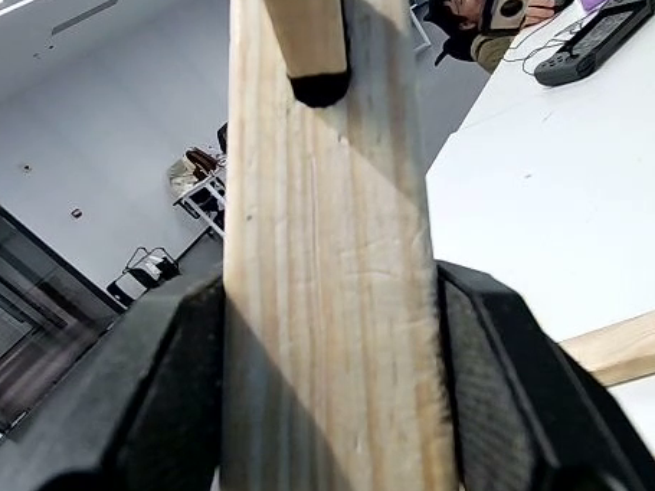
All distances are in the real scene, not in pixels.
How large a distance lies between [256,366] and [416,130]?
0.056 m

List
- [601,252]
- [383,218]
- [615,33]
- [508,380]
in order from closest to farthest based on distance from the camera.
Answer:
[508,380], [383,218], [601,252], [615,33]

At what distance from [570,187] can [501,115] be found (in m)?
0.303

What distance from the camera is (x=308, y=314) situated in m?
0.082

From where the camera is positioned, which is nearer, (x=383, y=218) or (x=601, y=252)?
(x=383, y=218)

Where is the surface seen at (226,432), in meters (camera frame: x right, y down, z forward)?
(-0.018, 0.033, 0.077)

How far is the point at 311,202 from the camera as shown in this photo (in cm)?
8.9

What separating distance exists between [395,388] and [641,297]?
0.830ft

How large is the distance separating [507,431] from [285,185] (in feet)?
0.198

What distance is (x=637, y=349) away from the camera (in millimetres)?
201

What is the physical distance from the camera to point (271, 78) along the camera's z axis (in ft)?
0.316

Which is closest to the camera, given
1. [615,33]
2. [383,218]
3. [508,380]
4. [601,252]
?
[508,380]

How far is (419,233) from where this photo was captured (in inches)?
3.32

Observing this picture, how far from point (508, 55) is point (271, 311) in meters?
0.994

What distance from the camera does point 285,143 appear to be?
0.305ft

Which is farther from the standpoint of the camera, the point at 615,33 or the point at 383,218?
the point at 615,33

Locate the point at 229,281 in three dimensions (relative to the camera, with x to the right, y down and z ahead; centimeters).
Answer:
(-1.9, 0.7, 8.7)

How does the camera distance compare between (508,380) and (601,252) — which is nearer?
(508,380)

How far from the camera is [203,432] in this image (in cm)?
7.5

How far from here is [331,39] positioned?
0.084 m

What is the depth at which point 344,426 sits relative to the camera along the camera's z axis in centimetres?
7.4

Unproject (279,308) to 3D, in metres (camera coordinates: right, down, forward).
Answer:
(-0.009, 0.012, 0.083)
